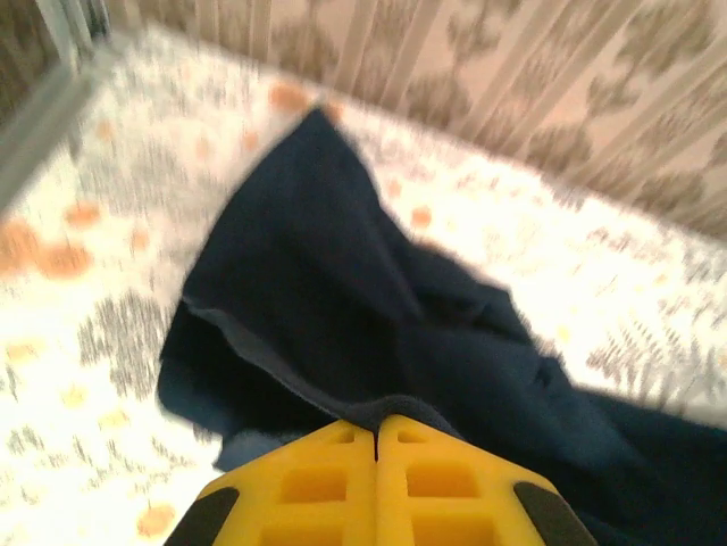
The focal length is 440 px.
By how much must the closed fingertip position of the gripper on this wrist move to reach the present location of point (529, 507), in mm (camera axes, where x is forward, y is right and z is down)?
(-36, 20, -4)

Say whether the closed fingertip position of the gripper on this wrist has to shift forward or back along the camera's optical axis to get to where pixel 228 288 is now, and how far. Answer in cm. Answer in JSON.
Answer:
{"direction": "forward", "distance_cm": 22.1}

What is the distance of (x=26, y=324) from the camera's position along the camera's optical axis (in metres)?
0.291

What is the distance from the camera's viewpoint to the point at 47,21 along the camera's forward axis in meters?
0.405

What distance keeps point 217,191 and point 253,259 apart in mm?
80

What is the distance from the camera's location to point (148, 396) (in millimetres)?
292

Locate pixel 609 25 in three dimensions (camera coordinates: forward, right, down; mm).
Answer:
(352, 195, -199)

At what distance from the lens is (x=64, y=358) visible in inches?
11.36

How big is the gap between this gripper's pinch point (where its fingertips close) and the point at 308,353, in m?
0.219

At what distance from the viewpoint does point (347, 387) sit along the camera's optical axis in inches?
11.85

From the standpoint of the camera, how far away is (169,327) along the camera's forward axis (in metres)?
0.306

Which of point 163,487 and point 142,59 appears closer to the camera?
point 163,487

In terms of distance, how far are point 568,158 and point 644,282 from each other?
0.152m

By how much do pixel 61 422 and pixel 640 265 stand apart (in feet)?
1.710

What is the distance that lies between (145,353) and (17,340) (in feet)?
0.258

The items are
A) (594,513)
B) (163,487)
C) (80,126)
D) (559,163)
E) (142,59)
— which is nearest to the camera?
(163,487)

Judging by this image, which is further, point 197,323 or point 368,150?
point 368,150

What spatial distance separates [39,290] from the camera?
0.302 metres

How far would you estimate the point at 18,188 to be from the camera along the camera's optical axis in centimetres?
32.8

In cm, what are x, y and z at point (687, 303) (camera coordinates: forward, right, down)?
(45.5, 33.3, 3.0)

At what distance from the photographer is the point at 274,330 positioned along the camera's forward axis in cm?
30.8

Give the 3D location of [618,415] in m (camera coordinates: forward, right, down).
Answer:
(0.360, 0.206, 0.116)

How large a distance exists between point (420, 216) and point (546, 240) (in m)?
0.134

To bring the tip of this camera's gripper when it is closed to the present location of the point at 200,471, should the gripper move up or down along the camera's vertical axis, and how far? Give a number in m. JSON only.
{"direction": "down", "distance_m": 0.092}

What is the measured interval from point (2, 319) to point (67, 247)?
62 mm

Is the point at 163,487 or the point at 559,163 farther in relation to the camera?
the point at 559,163

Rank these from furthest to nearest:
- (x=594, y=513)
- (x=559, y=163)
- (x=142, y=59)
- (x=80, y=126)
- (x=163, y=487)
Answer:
(x=559, y=163) → (x=142, y=59) → (x=80, y=126) → (x=594, y=513) → (x=163, y=487)
